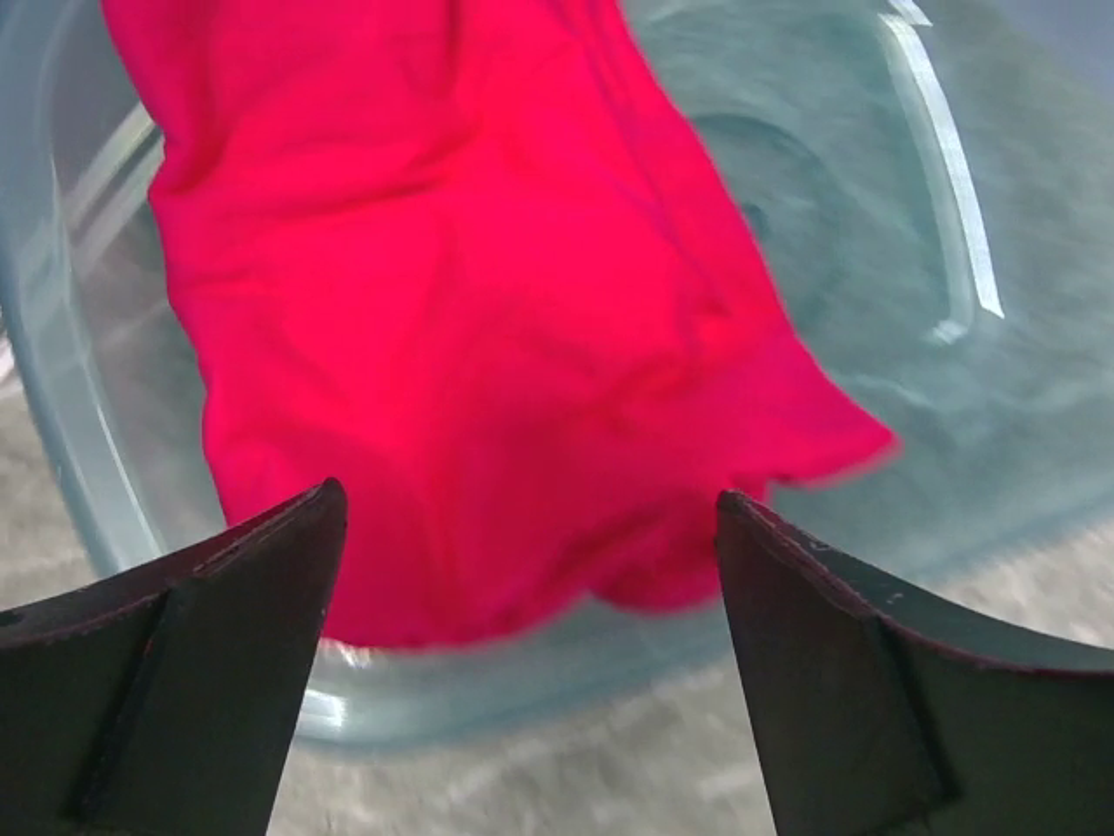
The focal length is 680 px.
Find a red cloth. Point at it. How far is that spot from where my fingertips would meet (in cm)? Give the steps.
Where the fingertips would meet: at (527, 503), depth ≈ 14.9 cm
Red cloth: at (474, 295), depth ≈ 22.0 cm
Forward = object depth - fingertip depth = 22.0 - 14.9 = 7.1 cm
Right of the fingertips ≈ -2.0 cm
Down from the fingertips ≈ -5.9 cm
Distance = sqrt(forward^2 + right^2 + down^2) = sqrt(7.1^2 + (-2.0)^2 + (-5.9)^2) = 9.4 cm
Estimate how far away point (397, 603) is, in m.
0.197
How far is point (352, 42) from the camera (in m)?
0.222
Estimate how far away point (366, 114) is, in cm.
22.2
